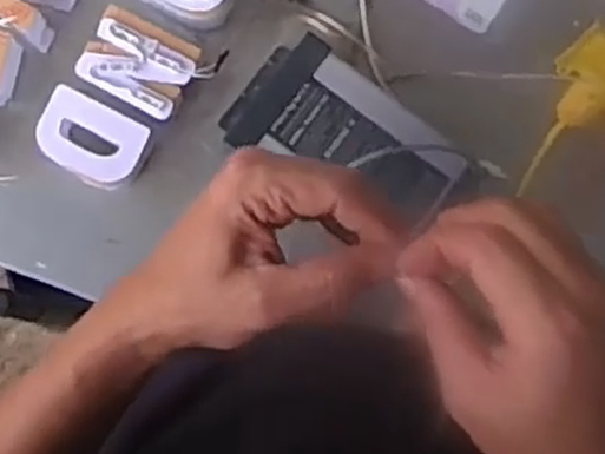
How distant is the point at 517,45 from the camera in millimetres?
772

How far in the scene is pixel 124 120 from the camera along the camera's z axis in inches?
27.86

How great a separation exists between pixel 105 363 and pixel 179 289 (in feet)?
0.18

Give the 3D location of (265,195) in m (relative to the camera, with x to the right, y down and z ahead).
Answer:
(-0.016, -0.014, 0.390)

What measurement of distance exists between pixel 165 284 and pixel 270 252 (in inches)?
1.91

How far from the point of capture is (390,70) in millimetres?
783

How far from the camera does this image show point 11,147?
2.486 ft

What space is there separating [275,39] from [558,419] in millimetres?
470

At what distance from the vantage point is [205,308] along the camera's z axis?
39.8 centimetres

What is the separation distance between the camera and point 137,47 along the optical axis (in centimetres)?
70.1

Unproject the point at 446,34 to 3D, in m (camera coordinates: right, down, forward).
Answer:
(0.119, -0.161, 0.775)

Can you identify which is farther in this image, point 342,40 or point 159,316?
point 342,40

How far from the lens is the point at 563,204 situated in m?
0.80

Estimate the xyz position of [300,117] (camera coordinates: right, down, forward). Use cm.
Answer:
(-0.3, -8.5, 71.0)

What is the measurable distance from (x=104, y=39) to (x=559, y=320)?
46.5cm

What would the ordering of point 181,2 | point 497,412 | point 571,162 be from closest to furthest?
point 497,412 < point 181,2 < point 571,162

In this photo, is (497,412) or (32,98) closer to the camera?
(497,412)

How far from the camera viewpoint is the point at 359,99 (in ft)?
2.35

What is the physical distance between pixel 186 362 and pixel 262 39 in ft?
1.00

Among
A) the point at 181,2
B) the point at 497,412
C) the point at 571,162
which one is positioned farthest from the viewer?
the point at 571,162

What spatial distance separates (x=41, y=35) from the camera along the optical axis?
0.73 metres

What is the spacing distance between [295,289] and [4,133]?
45.1 cm
